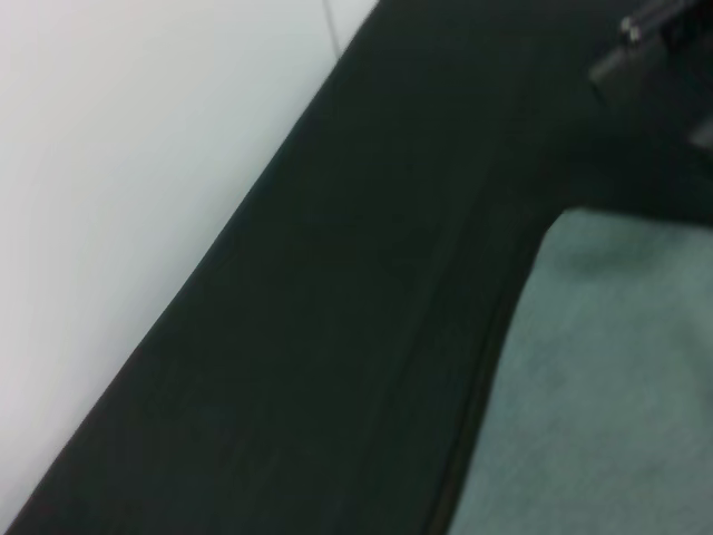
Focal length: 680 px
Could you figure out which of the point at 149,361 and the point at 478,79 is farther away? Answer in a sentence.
The point at 478,79 sits farther back.
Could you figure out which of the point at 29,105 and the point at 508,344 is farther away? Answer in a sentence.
The point at 508,344 sits farther back.
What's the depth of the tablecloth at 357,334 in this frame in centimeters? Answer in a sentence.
The camera is 35.0 centimeters from the tablecloth at 357,334.
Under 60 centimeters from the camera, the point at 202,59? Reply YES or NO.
YES.
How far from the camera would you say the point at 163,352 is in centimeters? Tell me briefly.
Depth: 36.8 centimeters.
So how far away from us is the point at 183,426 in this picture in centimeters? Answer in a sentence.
That's 33.7 centimeters.
